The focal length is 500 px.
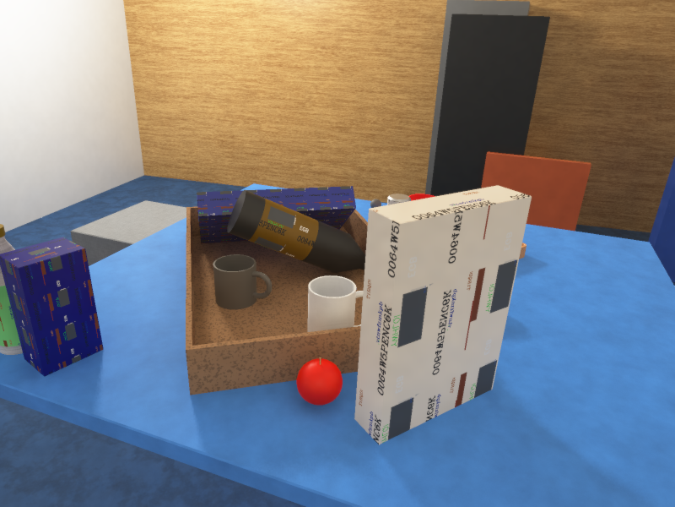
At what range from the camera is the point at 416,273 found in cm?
54.3

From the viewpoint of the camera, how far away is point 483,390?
716mm

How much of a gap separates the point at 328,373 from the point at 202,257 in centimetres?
54.9

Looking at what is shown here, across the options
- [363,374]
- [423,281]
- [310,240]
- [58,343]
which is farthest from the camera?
[310,240]

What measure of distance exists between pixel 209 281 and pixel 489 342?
1.861ft

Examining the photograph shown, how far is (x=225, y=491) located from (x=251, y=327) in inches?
31.26

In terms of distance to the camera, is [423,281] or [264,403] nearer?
[423,281]

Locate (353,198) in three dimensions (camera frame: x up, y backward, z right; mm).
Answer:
(118, -1078, 34)

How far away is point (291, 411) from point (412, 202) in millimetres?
325

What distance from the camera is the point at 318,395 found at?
0.66 meters

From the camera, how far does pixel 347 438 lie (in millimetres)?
630

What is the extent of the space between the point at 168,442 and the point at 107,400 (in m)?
0.13

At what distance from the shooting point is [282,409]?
2.209 feet

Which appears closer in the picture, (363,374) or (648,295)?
(363,374)

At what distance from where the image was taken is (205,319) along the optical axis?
2.844 feet

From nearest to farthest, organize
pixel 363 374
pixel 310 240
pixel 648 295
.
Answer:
pixel 363 374
pixel 310 240
pixel 648 295

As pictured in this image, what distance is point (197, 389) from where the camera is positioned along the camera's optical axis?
2.270 ft

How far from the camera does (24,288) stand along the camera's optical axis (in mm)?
659

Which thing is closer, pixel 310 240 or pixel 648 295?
pixel 310 240

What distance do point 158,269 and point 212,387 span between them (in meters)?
0.43

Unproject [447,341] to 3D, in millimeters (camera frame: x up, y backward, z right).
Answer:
(-110, -622, 138)

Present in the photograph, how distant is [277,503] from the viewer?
1.38 meters

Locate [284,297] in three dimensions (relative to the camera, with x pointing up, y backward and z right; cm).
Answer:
(-8.3, -95.3, -10.1)
